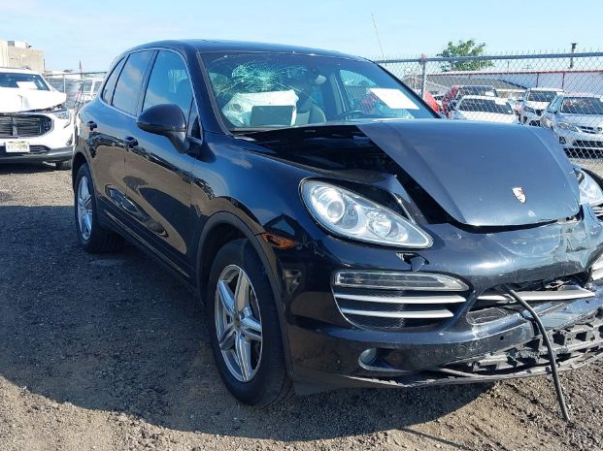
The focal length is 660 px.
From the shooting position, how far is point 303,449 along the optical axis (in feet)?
9.69

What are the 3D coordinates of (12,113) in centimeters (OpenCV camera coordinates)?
(-449, -173, 1024)

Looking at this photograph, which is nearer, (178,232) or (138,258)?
(178,232)

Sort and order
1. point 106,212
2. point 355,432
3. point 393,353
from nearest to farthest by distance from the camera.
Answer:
point 393,353, point 355,432, point 106,212

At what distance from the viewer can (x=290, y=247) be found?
2.76m

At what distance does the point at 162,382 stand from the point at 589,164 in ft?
35.7

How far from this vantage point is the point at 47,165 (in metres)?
12.1

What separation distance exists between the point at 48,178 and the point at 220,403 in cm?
800

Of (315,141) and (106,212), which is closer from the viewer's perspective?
(315,141)

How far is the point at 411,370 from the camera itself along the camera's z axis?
264 centimetres

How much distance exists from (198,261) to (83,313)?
138 centimetres

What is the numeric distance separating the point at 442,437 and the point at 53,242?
14.8 ft

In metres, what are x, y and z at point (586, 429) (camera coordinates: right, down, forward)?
(1.34, 0.95, 3.12)

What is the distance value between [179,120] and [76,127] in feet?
25.8

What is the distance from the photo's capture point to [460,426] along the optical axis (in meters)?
3.15

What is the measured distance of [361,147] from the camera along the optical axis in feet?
9.88

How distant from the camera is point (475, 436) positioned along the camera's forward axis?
3.06 meters

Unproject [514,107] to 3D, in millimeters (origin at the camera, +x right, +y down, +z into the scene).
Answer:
(5502, -3066, 17271)

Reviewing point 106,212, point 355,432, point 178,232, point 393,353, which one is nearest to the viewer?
point 393,353

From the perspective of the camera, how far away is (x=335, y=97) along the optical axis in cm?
425

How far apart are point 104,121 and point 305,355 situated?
10.5 ft

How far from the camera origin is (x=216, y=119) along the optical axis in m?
3.65
